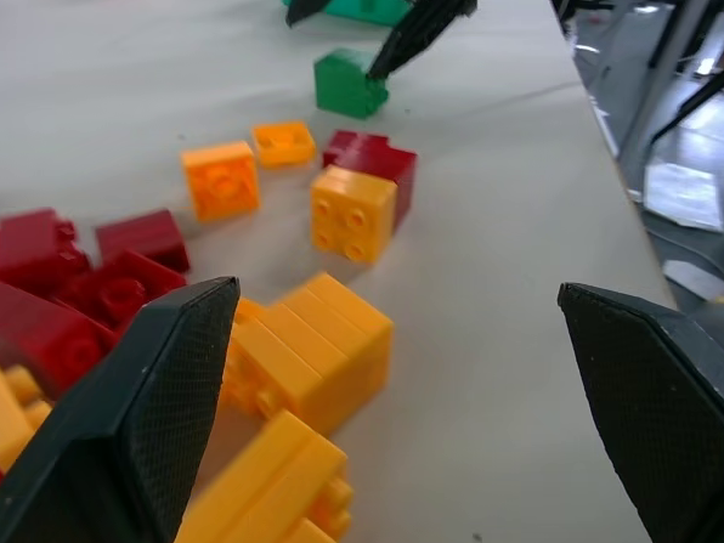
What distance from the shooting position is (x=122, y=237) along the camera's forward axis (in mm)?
186

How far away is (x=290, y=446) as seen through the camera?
119mm

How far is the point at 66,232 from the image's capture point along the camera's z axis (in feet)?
0.595

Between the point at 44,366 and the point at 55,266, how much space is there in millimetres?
47

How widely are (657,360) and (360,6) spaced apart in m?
0.465

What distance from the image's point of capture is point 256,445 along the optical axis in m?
0.119

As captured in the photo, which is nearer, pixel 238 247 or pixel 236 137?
pixel 238 247

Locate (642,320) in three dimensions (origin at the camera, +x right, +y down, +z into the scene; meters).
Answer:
(0.045, 0.008, 0.076)

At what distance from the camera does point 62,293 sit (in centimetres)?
16.2

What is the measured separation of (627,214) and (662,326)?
205mm

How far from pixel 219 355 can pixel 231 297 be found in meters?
0.016

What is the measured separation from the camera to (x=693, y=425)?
2.51 inches

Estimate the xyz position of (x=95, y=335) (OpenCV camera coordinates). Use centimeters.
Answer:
(-8.2, 2.0, 14.6)

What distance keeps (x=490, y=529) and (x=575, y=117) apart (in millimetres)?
303

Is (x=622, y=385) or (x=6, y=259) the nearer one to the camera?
(x=622, y=385)

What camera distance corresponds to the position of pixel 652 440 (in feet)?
0.235

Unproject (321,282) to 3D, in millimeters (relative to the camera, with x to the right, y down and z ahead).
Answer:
(-14, 4, 162)

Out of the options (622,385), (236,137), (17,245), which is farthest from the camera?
(236,137)

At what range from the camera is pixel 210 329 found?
8.8 centimetres

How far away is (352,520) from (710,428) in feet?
0.319

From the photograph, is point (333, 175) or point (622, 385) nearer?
point (622, 385)

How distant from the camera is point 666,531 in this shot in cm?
6.9

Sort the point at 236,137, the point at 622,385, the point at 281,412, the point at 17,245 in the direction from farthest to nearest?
the point at 236,137, the point at 17,245, the point at 281,412, the point at 622,385
